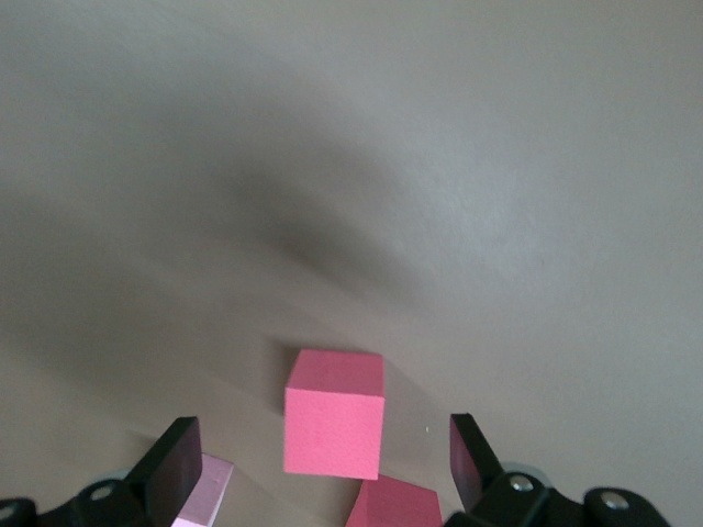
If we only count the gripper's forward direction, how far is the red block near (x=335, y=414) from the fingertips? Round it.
4 inches forward.

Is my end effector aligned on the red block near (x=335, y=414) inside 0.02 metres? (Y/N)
N

